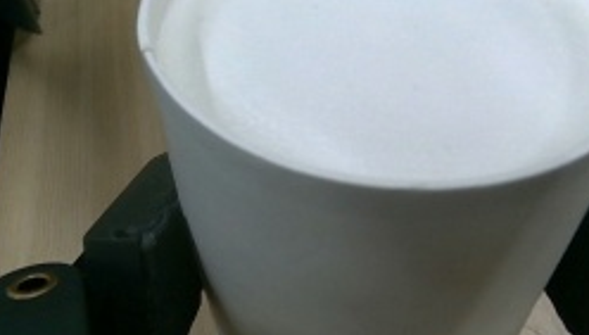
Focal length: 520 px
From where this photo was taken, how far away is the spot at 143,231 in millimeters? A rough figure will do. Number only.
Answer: 68
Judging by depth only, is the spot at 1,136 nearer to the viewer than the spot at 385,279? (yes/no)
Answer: no
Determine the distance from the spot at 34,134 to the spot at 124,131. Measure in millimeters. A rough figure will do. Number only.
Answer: 55
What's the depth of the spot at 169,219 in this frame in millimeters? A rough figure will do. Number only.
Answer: 73
